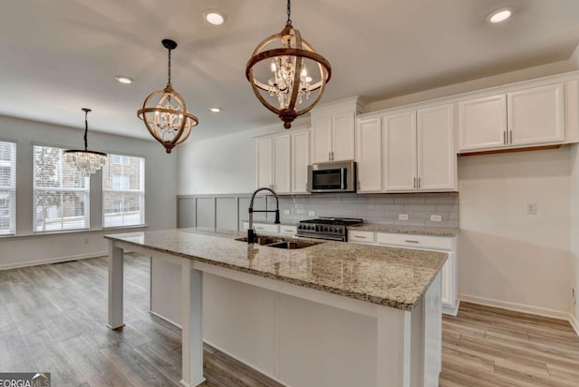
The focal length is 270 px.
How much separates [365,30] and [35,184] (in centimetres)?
609

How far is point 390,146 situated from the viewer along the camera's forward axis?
3465 mm

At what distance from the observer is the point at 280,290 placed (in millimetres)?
1370

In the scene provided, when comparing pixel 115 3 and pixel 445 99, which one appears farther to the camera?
pixel 445 99

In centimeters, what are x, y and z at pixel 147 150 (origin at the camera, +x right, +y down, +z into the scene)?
(-343, -105, 656)

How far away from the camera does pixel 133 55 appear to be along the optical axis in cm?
268

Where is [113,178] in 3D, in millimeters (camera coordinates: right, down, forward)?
(-3879, -335, 6010)

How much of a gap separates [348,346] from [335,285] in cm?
61

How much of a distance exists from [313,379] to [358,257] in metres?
0.80

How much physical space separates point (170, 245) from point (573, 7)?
347 centimetres

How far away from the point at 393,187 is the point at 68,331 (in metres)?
3.79

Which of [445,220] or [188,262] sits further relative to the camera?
[445,220]

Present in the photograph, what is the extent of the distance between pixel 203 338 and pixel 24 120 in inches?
210

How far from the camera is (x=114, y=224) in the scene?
603 cm

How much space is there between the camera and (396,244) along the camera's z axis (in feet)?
10.4

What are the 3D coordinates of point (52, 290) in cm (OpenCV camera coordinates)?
(-323, 132, 373)

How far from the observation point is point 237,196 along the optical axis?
5.79 meters

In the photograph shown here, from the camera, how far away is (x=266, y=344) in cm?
193

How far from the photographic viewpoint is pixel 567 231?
277 cm

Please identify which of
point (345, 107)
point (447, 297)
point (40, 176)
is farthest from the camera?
point (40, 176)

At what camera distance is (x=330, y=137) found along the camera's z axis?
394 centimetres

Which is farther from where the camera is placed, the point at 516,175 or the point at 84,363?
the point at 516,175

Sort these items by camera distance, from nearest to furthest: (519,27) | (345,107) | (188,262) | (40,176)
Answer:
(188,262), (519,27), (345,107), (40,176)
